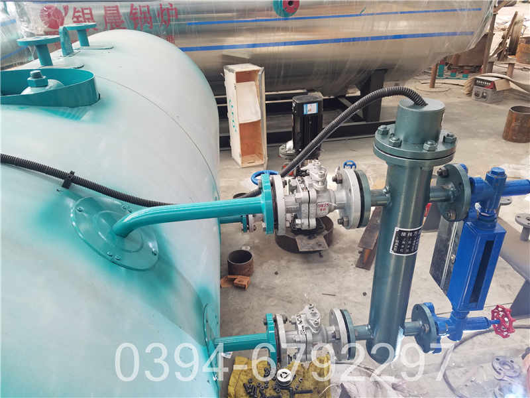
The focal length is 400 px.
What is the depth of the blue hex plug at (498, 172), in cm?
79.0
